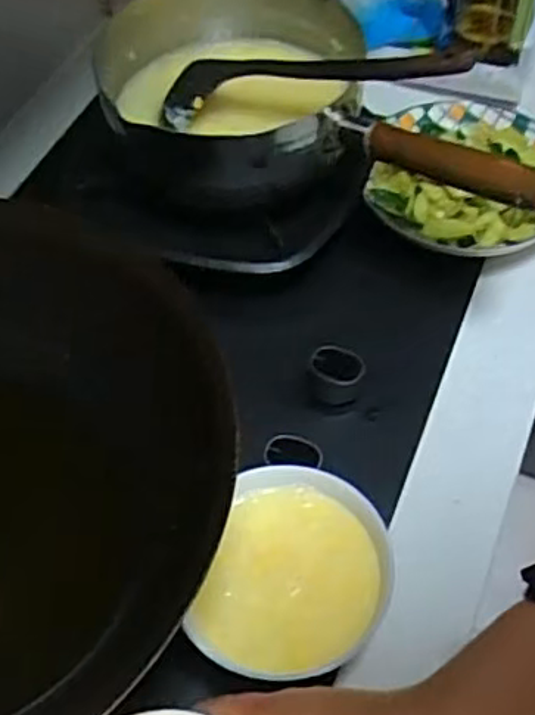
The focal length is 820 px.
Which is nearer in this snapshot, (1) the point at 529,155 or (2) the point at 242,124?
(2) the point at 242,124

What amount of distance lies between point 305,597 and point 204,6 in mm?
538

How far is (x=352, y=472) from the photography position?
2.168ft

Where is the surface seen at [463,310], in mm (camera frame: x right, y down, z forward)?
(173, -41, 721)

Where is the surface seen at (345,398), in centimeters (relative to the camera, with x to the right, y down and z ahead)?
(6.3, 3.3, 65.6)

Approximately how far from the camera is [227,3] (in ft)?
2.480

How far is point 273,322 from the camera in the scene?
2.219 ft

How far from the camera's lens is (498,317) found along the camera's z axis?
71.3 cm

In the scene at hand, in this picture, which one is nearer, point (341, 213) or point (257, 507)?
point (257, 507)

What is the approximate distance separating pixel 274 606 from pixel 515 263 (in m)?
0.409

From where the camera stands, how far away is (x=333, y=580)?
1.684 ft

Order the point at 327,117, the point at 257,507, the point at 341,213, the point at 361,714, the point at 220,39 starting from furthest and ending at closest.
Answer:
1. the point at 220,39
2. the point at 341,213
3. the point at 327,117
4. the point at 257,507
5. the point at 361,714

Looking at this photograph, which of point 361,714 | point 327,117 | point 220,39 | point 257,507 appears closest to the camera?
point 361,714

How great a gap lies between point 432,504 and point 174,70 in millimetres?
456

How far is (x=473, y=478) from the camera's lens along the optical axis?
0.625 meters

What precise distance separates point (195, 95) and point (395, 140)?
18.5 centimetres

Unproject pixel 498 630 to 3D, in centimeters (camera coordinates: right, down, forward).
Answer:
(11.7, 13.7, 40.4)

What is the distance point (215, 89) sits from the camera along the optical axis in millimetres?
693

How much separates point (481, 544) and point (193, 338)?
27.0 cm

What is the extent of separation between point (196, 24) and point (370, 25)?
0.218m

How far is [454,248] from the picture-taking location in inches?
28.41

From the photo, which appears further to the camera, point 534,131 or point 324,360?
point 534,131

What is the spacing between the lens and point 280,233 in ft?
2.310
